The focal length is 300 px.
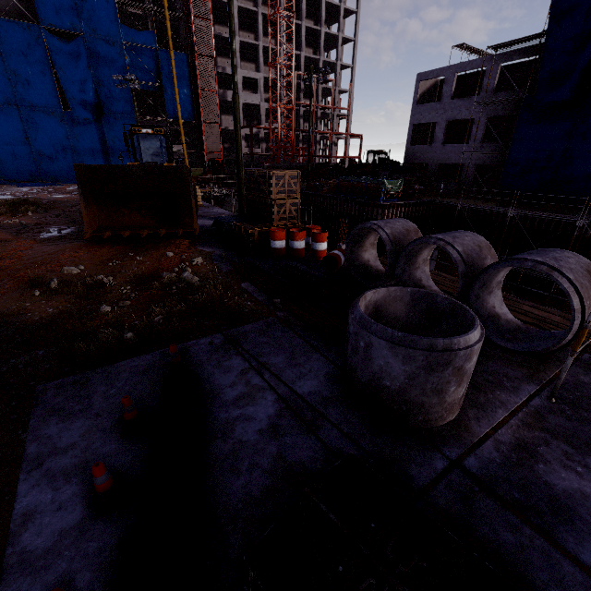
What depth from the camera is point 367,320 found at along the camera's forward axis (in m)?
3.72

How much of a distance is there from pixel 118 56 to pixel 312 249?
1765 inches

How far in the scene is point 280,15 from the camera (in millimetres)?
36875

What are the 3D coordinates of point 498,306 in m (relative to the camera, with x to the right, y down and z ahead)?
(4.18, 0.22, 6.10)

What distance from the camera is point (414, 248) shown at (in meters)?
6.68

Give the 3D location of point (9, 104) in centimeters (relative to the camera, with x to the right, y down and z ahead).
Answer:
(-3219, -2148, 3328)

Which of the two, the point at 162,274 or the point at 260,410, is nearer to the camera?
the point at 260,410

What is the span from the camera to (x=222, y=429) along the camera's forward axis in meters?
3.68

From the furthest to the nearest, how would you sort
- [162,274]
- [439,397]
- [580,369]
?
[162,274]
[580,369]
[439,397]

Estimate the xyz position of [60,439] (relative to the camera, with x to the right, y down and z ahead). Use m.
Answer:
(-2.80, 1.71, 3.52)

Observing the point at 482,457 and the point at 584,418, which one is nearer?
the point at 482,457

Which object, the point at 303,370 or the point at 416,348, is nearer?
the point at 416,348

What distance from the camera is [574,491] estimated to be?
3062mm

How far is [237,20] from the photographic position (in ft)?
143

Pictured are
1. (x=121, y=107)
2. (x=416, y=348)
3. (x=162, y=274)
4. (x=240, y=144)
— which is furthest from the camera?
(x=121, y=107)

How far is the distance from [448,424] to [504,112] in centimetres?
3301

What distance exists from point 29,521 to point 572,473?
552 cm

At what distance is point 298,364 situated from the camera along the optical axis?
16.1 feet

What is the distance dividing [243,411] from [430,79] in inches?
1647

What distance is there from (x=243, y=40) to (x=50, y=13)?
24.2m

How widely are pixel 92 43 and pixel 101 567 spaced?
51073 mm

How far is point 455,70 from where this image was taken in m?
28.7

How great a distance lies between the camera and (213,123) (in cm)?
4650
